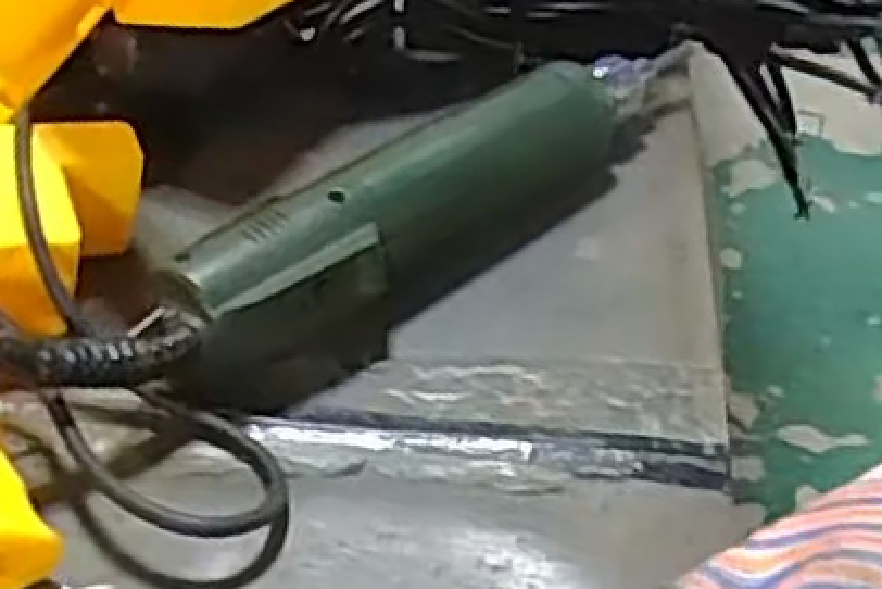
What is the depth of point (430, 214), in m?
0.43
